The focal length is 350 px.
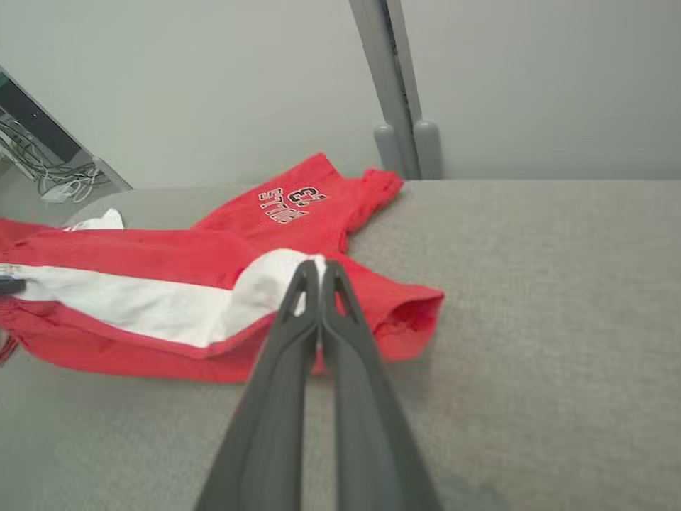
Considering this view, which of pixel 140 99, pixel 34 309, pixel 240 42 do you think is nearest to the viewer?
pixel 34 309

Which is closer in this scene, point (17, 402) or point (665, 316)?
point (665, 316)

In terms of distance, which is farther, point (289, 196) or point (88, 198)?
point (88, 198)

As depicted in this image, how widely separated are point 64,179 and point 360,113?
1.790m

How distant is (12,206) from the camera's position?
176.5cm

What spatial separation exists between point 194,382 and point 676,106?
0.597 meters

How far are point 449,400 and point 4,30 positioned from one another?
114.3 centimetres

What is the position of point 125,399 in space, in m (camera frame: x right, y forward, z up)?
(-0.172, 0.266, -0.115)

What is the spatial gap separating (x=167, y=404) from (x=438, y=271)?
22.0 cm

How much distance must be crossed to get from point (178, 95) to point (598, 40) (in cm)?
71.0

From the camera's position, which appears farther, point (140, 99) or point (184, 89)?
point (140, 99)

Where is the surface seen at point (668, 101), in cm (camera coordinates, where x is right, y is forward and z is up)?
(39.0, 40.8, 18.2)

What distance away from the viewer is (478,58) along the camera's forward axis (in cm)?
44.9

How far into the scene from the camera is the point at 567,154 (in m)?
0.512

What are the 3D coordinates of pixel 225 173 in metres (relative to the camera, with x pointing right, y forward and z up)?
(-0.296, 0.876, 0.211)

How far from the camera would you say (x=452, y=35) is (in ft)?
1.436

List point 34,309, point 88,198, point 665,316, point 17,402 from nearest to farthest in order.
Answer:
point 665,316
point 34,309
point 17,402
point 88,198

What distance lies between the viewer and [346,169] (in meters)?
0.707

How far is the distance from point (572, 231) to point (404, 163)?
1.422 ft

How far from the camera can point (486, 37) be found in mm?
425

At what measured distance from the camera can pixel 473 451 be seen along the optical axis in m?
0.174

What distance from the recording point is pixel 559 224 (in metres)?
0.243

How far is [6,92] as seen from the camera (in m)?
1.501
